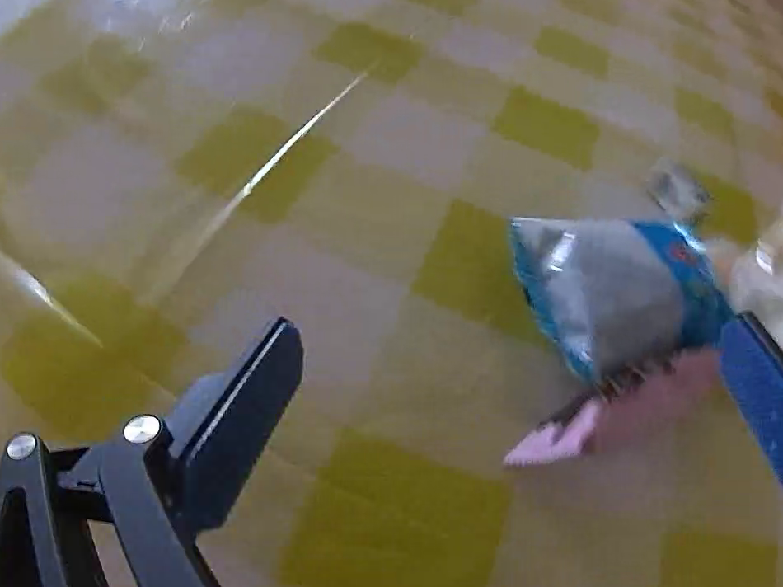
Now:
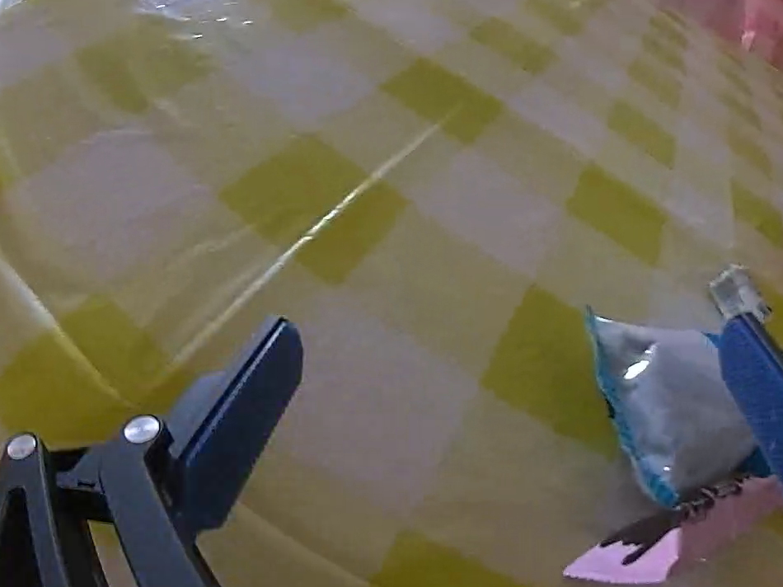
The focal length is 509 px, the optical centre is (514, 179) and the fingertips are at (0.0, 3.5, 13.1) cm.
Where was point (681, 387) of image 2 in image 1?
[602, 271]
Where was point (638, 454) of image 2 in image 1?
[559, 336]
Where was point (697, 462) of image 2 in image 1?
[621, 339]
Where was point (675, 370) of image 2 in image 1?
[597, 258]
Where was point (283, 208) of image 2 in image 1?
[226, 168]
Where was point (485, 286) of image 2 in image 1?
[411, 205]
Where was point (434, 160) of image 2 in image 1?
[361, 105]
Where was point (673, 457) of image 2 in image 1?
[593, 335]
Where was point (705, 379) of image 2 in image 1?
[630, 265]
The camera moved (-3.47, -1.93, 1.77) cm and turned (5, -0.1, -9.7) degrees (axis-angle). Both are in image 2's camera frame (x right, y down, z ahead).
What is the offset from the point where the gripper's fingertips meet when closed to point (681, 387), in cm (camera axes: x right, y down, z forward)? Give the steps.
In image 1: (602, 271)
Lens distortion: too large to triangulate
Estimated depth ≈ 15.9 cm
Right of the camera ≈ 5.8 cm
Down from the camera ≈ 7.2 cm
Offset = (right, down, depth) - fingertips = (5.8, 7.2, 15.9) - (0.0, 3.5, 13.1) = (5.8, 3.7, 2.8) cm
Between the fingers? no
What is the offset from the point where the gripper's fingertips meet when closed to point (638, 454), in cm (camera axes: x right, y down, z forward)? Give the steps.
In image 1: (559, 336)
Lens distortion: too large to triangulate
Estimated depth ≈ 14.4 cm
Right of the camera ≈ 4.0 cm
Down from the camera ≈ 8.9 cm
Offset = (right, down, depth) - fingertips = (4.0, 8.9, 14.4) - (0.0, 3.5, 13.1) = (4.0, 5.4, 1.3) cm
Between the fingers? no
